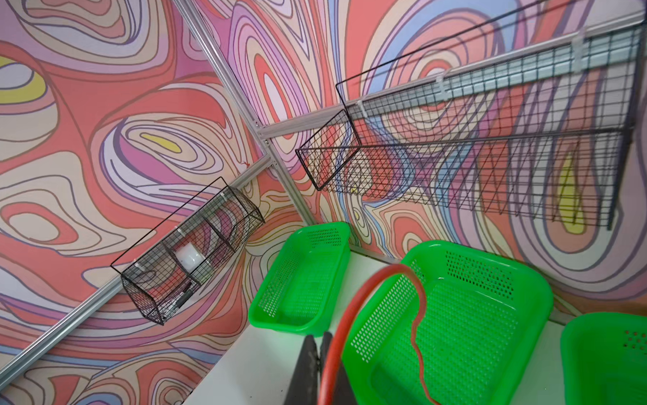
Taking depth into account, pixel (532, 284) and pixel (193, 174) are 85 cm apart.
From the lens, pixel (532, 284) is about 45 cm away.
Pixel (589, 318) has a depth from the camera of 38 cm.
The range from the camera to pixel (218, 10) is 63 cm.
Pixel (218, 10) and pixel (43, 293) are 77 cm apart.
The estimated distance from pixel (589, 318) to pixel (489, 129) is 31 cm.
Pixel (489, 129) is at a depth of 40 cm.
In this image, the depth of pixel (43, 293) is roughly 55 cm.
